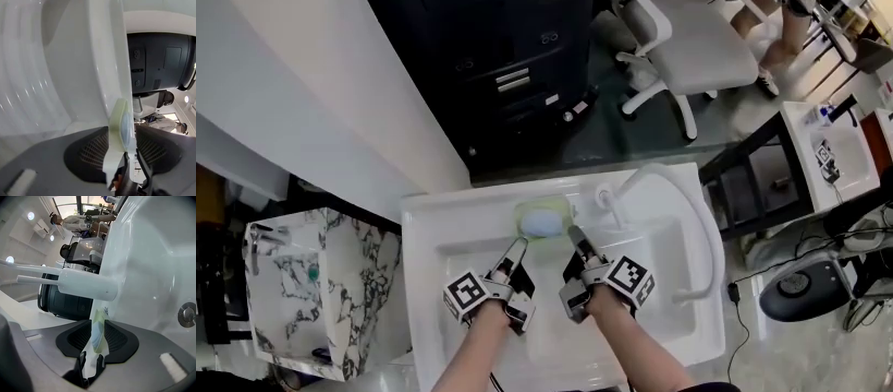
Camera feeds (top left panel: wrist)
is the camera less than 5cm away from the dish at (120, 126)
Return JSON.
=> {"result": false}
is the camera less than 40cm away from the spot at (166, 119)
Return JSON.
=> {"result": false}
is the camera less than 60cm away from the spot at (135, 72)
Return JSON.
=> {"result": true}
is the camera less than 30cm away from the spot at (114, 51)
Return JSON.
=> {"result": true}
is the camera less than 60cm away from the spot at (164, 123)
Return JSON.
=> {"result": false}
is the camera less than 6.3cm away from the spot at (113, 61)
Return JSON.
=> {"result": false}
